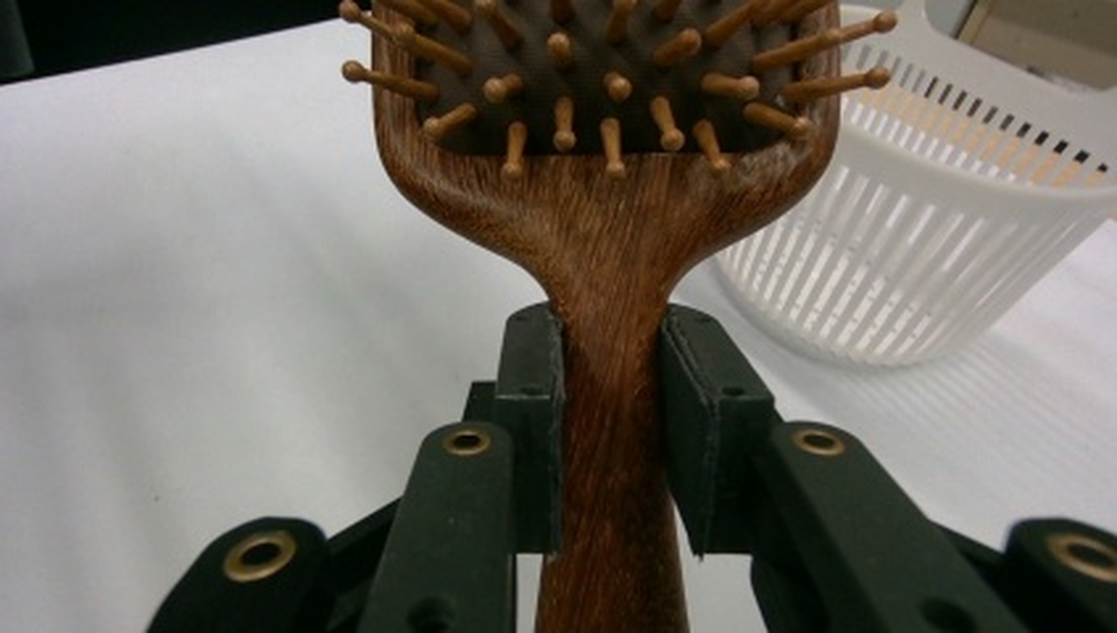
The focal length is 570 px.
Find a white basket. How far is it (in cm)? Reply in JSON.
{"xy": [962, 191], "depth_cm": 16.8}
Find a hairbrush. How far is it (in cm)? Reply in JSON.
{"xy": [607, 130], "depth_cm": 8.3}
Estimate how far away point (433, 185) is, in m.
0.086
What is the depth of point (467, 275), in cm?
26.7
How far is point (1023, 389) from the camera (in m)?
0.235
